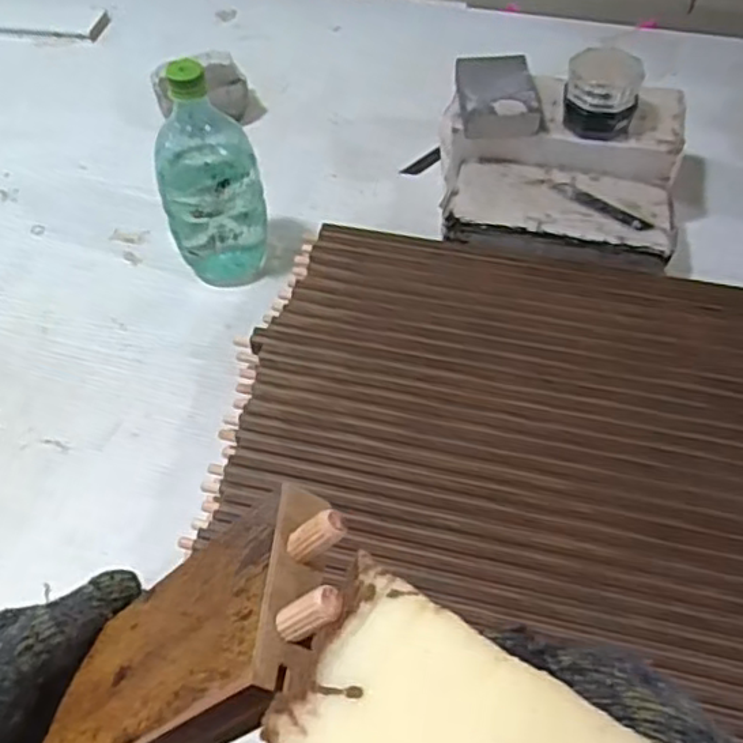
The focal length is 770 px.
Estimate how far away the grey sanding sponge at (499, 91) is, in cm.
74.7
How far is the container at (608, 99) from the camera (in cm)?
71.2
